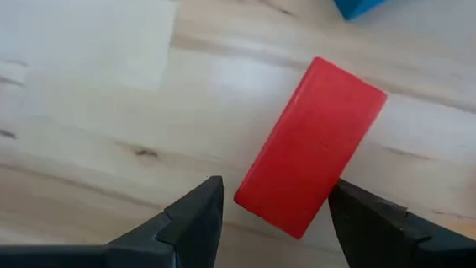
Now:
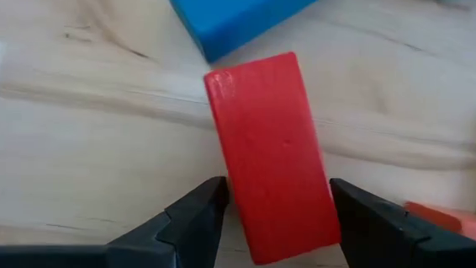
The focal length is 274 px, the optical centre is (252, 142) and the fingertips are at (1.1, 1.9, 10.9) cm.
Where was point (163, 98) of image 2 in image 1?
[299, 51]
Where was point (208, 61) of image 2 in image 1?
[345, 18]
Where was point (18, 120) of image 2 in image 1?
[185, 66]
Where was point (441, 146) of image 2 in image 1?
out of view
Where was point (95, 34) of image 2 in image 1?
out of view
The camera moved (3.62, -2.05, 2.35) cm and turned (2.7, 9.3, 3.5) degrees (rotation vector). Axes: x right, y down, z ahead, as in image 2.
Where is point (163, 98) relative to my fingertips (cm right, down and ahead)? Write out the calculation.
Same point in image 1: (299, 51)
Lens distortion: small
With the camera's turn undone = (299, 51) rotated by (-2.7, -9.3, -3.5) degrees = (249, 65)
Shift in x = 249 − 163 = 86 px
Pixels from centre = 249 − 252 = -3 px
Depth = (focal length × move right − pixels from centre × move ahead) / shift = (274 × 3.62 − (-3) × 2.35) / 86 = (991.88 − (-7.05)) / 86 = 998.93 / 86 = 11.6 cm
Right of the camera = (x − centre x) × depth / focal length = (163 − 252) × 11.6 / 274 = -3.8 cm
Down from the camera = (y − centre y) × depth / focal length = (98 − 142) × 11.6 / 274 = -1.9 cm
Offset = (right, down, depth) − fingertips = (-3.8, -1.9, 11.6) − (1.1, 1.9, 10.9) = (-4.9, -3.8, 0.7) cm
Would closing now pinch that exact spot? no
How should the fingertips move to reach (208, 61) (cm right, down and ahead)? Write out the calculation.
Same point in image 1: (345, 18)
Lens distortion: small
With the camera's turn undone = (345, 18) rotated by (-2.7, -9.3, -3.5) degrees = (290, 34)
Shift in x = 290 − 208 = 82 px
Pixels from centre = 290 − 252 = 38 px
Depth = (focal length × move right − pixels from centre × move ahead) / shift = (274 × 3.62 − 38 × 2.35) / 82 = (991.88 − 89.3) / 82 = 902.58 / 82 = 11.0 cm
Right of the camera = (x − centre x) × depth / focal length = (208 − 252) × 11.0 / 274 = -1.8 cm
Down from the camera = (y − centre y) × depth / focal length = (61 − 142) × 11.0 / 274 = -3.3 cm
Offset = (right, down, depth) − fingertips = (-1.8, -3.3, 11.0) − (1.1, 1.9, 10.9) = (-2.9, -5.2, 0.1) cm
Would closing now pinch that exact spot? no
